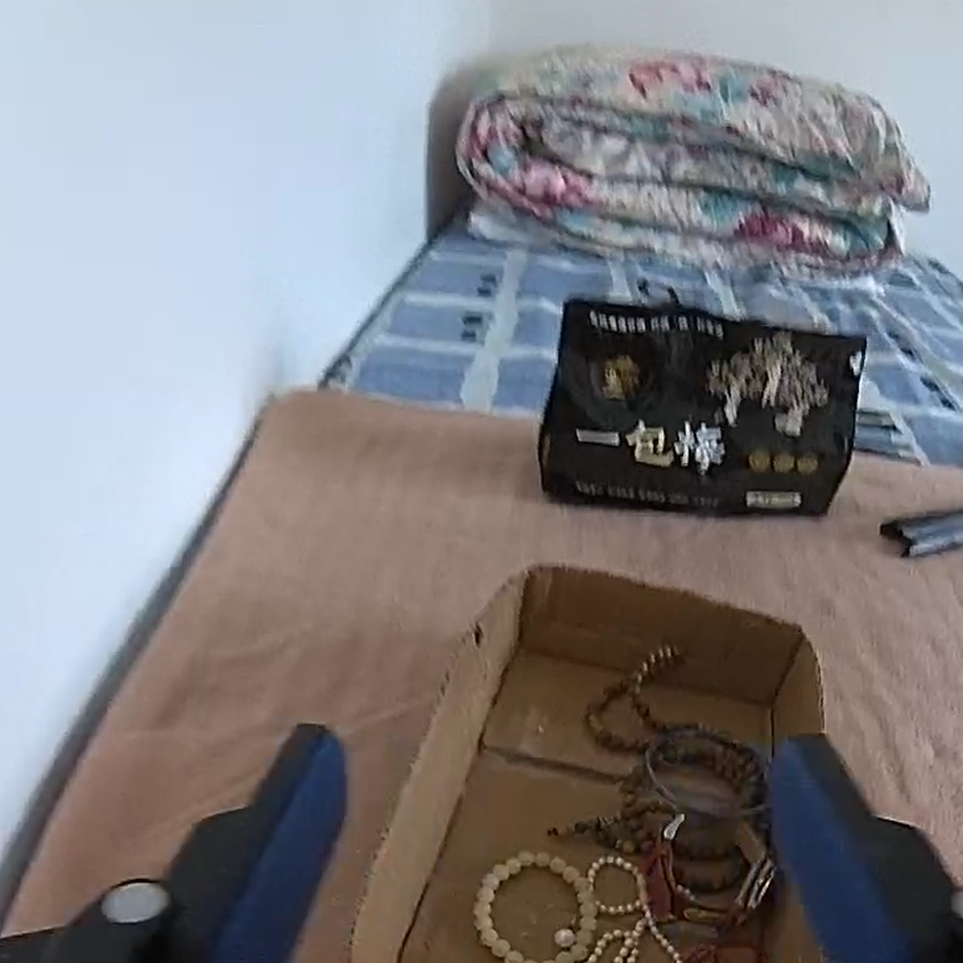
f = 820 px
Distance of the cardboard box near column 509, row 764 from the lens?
40.2 cm
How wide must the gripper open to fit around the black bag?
14.6 cm
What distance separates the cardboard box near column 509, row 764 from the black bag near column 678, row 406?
29.5 cm
